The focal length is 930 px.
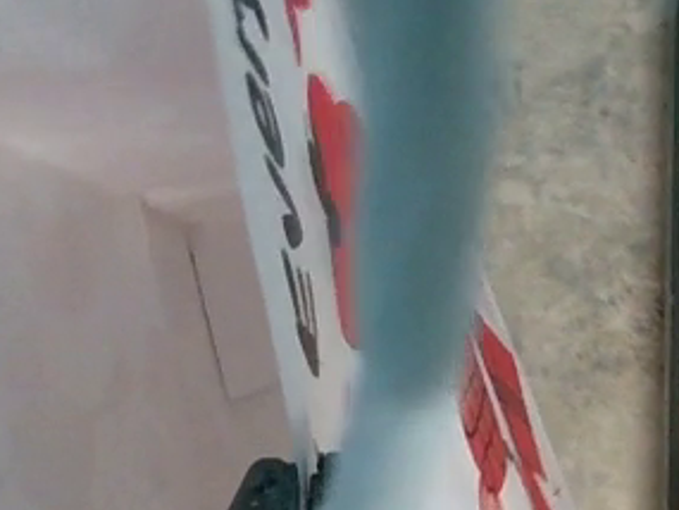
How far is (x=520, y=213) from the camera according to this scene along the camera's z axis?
17.52 inches

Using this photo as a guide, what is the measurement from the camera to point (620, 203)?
0.45 m

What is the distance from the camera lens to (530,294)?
43.4cm

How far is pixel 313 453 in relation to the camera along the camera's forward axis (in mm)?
93

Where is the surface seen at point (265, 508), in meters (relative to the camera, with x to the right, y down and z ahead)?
(-0.006, 0.021, 0.080)

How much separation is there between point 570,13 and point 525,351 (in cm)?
18.1

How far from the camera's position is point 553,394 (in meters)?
0.42

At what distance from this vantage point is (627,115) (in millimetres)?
467

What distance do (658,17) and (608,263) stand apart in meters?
0.14

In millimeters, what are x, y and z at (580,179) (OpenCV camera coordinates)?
(116, -37, 453)

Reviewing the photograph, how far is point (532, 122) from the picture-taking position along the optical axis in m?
0.46

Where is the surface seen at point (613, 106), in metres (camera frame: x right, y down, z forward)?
(0.137, -0.075, 0.467)

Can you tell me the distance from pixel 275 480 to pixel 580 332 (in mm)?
364

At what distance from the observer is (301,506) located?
8.1 cm

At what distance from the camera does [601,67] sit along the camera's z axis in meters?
0.47
